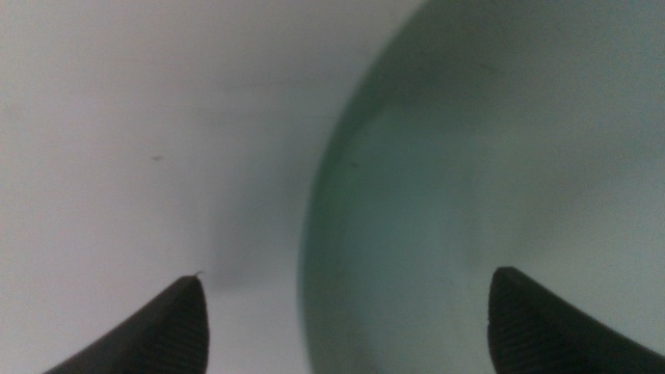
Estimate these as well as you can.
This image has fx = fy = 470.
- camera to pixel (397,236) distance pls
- Estimated at 13 cm.
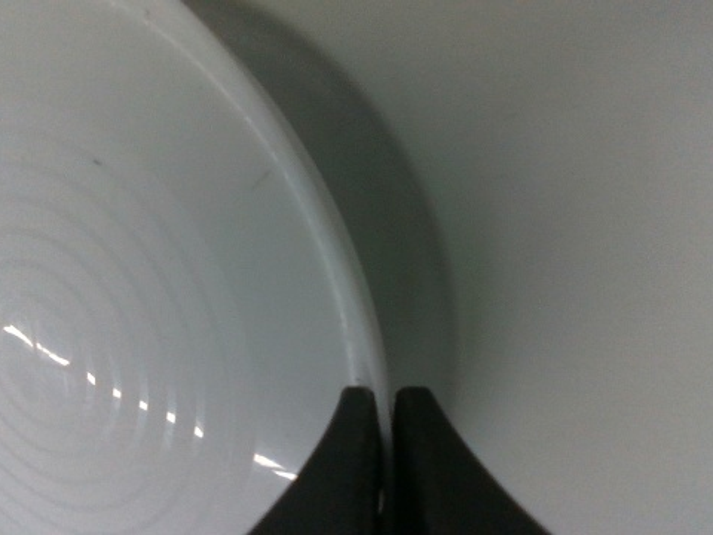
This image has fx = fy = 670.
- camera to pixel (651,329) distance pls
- Estimated at 17 cm.
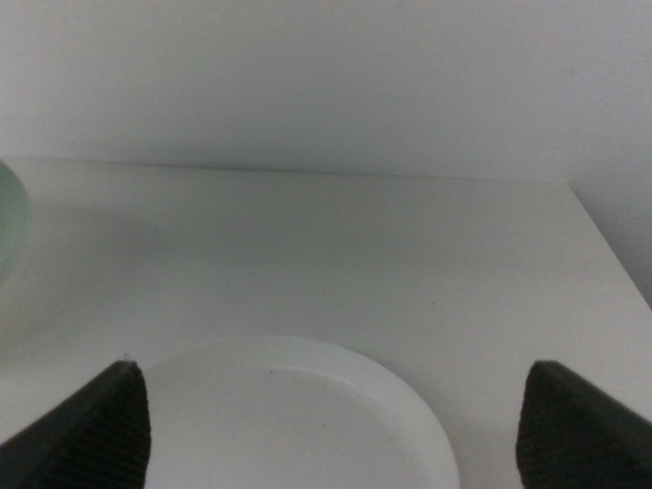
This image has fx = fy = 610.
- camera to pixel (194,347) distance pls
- Estimated at 35 cm.
